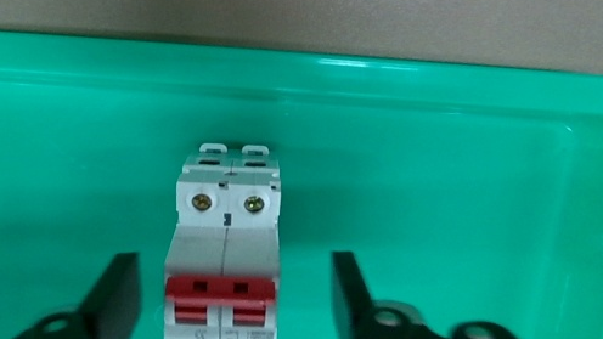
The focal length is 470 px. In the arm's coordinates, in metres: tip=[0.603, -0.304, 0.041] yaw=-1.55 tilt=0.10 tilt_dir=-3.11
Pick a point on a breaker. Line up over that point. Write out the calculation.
Breaker: at (224, 299)
Where the gripper would land: (234, 271)
Error right in the picture ≈ -0.002 m
Error up in the picture ≈ 0.007 m (measured parallel to the ground, though from here the point appears below the landing spot)
Picture right, in the arm's axes = (cos(yaw), sin(yaw)) = (cos(-1.55), sin(-1.55)) = (0.021, -1.000)
Picture up, in the arm's axes = (-sin(yaw), cos(yaw)) = (1.000, 0.021)
Move = error right · picture right + error up · picture up = -0.002 · (0.021, -1.000) + 0.007 · (1.000, 0.021) = (0.007, 0.002) m
Target = tip + move = (0.603, -0.304) + (0.007, 0.002) = (0.610, -0.302) m
Length of the move = √(0.007² + 0.002²) = 0.007 m
Lined up before the move (within 0.02 m)? 0.007 < 0.02, so yes
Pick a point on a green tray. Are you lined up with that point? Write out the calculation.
Green tray: at (457, 86)
Where the gripper would land: (234, 271)
Error right in the picture ≈ 0.082 m
Error up in the picture ≈ 0.060 m
Picture right, in the arm's axes = (cos(yaw), sin(yaw)) = (cos(-1.55), sin(-1.55)) = (0.021, -1.000)
Picture up, in the arm's axes = (-sin(yaw), cos(yaw)) = (1.000, 0.021)
Move = error right · picture right + error up · picture up = 0.082 · (0.021, -1.000) + 0.060 · (1.000, 0.021) = (0.062, -0.081) m
Target = tip + move = (0.603, -0.304) + (0.062, -0.081) = (0.665, -0.385) m
Length of the move = √(0.062² + (-0.081)²) = 0.102 m
Lined up (within 0.02 m)? 0.102 ≥ 0.02, so no
